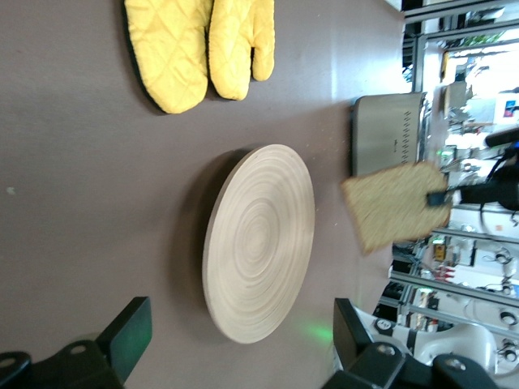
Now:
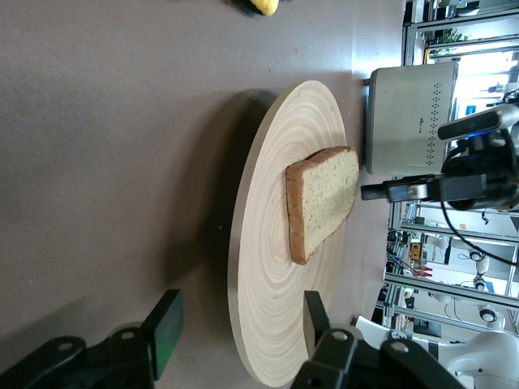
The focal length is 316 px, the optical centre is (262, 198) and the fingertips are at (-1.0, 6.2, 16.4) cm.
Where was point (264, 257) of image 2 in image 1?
[238, 259]
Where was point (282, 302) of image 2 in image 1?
[255, 290]
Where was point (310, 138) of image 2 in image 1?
[275, 177]
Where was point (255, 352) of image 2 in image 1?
[231, 324]
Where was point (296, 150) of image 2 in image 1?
[263, 186]
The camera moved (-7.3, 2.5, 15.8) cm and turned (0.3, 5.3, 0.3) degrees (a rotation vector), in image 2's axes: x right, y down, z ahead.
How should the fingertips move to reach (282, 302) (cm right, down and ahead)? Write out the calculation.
Match in image 1: (255, 290)
Lens distortion: small
Corrected for the turn = (255, 290) rotated by (-0.3, -5.3, -0.3) degrees = (226, 292)
Parallax in x = 226 - 282 = -56 px
Pixels from centre = 226 - 262 = -36 px
Depth = (focal length * move right - pixels from centre * move ahead) / parallax = (316 * (-7.3) - (-36) * 15.8) / (-56) = (-2306.8 - (-568.8)) / (-56) = -1738 / (-56) = 31.0 cm
Right of the camera ≈ 2.0 cm
Down from the camera ≈ 10.4 cm
Offset = (right, down, depth) - fingertips = (2.0, 10.4, 31.0) - (-1.0, 6.2, 16.4) = (3.0, 4.2, 14.6) cm
Is that point where the fingertips would close? no
